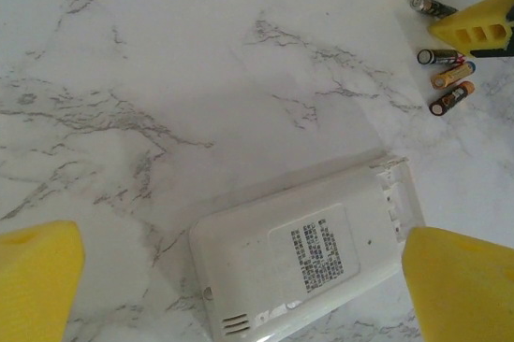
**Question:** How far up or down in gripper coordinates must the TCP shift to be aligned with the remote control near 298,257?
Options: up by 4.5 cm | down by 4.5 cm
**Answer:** down by 4.5 cm

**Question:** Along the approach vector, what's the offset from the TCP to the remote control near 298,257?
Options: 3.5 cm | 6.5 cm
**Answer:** 3.5 cm

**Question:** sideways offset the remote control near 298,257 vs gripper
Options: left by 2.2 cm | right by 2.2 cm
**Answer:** right by 2.2 cm

